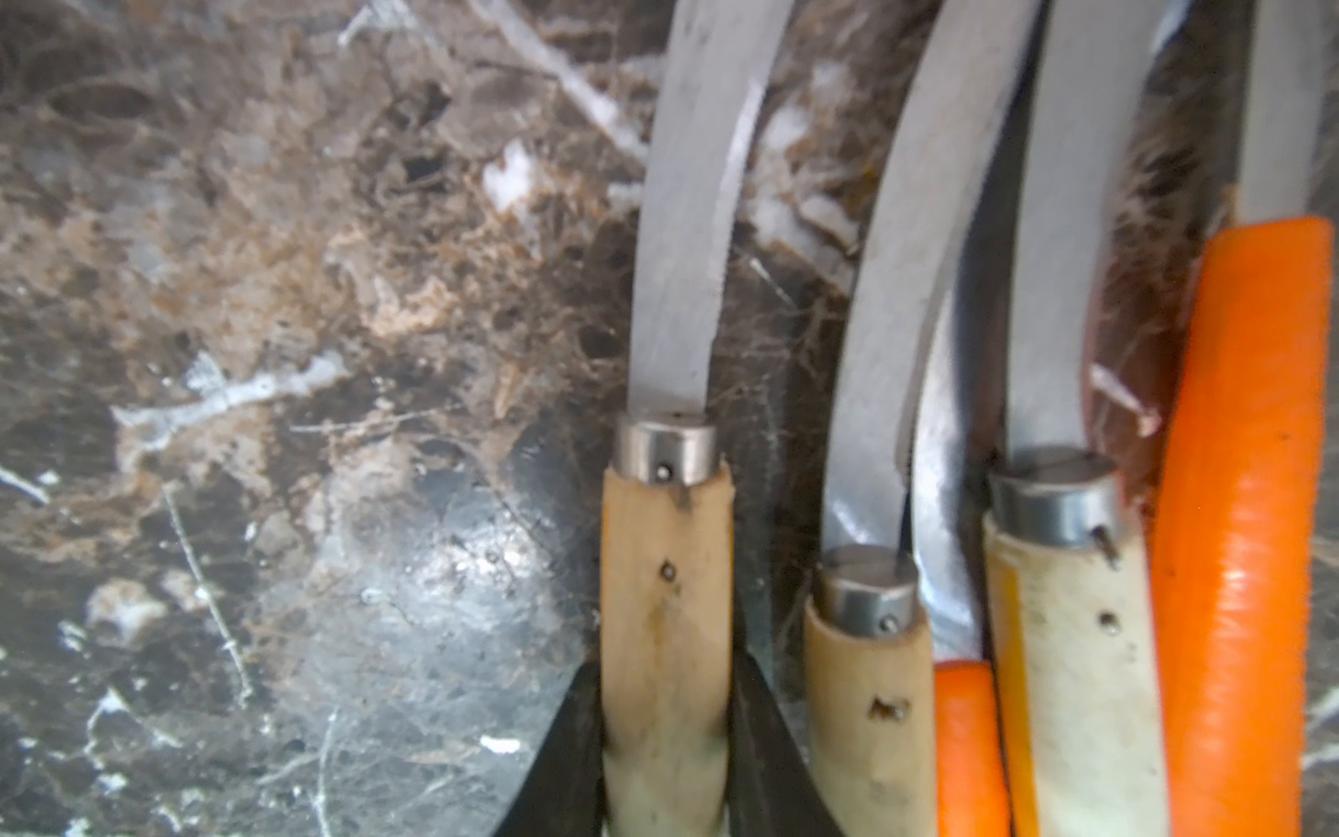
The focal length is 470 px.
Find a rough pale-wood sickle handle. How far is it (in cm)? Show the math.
Location: (667, 573)
Edge pixels: (600, 649), (730, 651)
Apparent size = √((730 − 600)² + (651 − 649)²) = 130 px
Actual size ≈ 2.0 cm
Depth = focal length × actual size ÷ apparent size = 470 × 2.0 ÷ 130 = 7.2 cm
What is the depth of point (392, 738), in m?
0.10
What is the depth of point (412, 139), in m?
0.07
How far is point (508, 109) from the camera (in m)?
0.07
